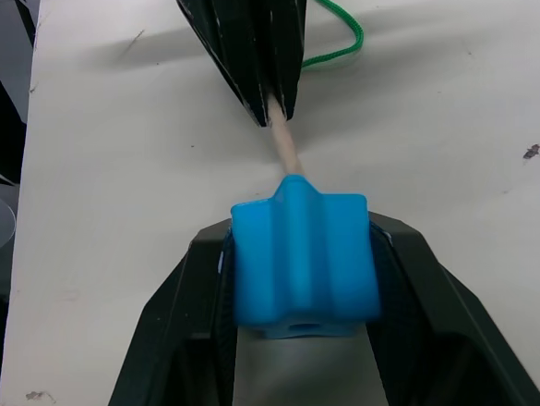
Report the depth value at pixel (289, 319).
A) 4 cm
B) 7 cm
B)
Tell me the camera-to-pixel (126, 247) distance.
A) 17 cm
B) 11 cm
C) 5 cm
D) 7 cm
B)
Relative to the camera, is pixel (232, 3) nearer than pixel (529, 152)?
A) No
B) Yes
B)
